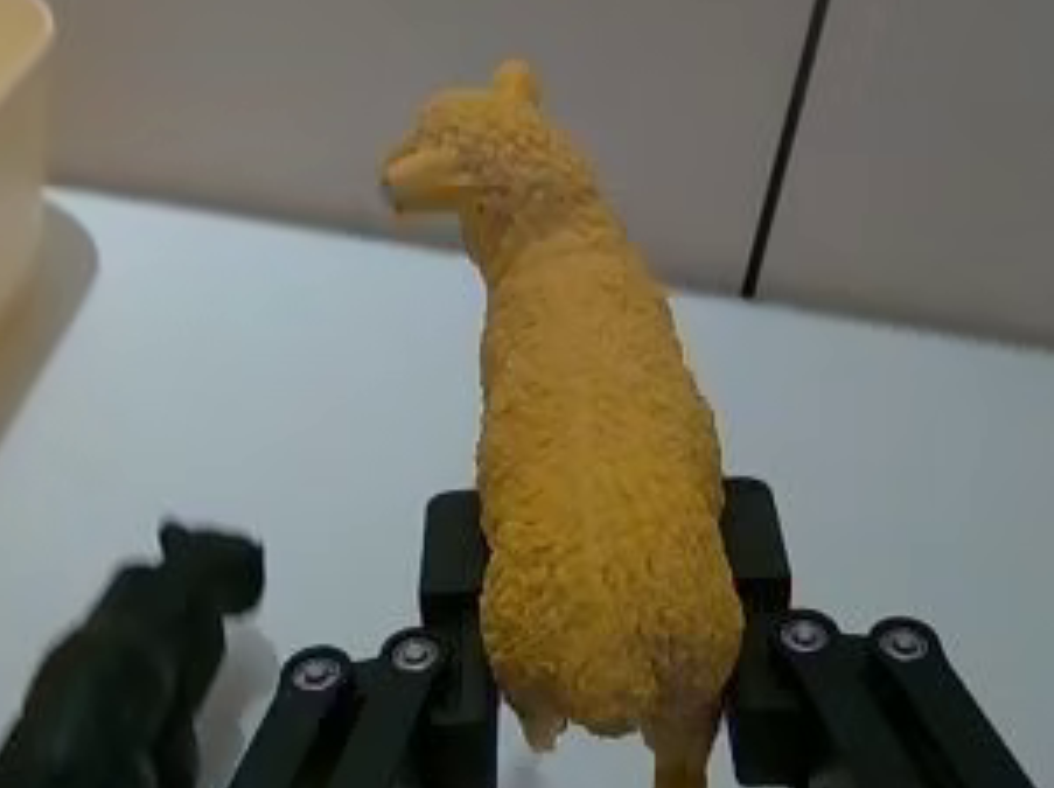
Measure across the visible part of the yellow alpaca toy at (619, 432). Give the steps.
Real size ≈ 2.9 cm
Opposite edges: (476, 465), (712, 412)
Size in pixels = √((712 − 476)² + (465 − 412)²) = 242 px
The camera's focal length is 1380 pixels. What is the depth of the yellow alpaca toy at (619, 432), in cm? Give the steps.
Depth = focal length × real size / size in pixels = 1380 × 2.9 / 242 = 16.5 cm
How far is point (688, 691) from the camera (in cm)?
14.8
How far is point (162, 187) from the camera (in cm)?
44.8
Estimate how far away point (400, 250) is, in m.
0.44
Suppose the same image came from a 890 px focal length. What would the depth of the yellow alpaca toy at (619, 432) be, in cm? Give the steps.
Depth = focal length × real size / size in pixels = 890 × 2.9 / 242 = 10.7 cm
